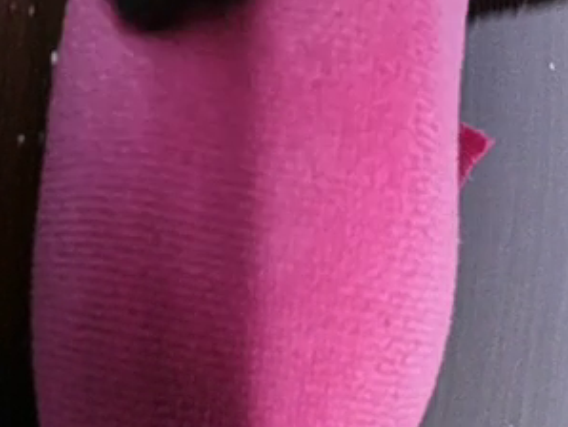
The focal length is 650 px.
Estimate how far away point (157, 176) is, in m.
0.062
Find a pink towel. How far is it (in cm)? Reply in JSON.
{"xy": [246, 254], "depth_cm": 5.9}
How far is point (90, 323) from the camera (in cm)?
6.3
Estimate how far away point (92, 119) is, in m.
0.066
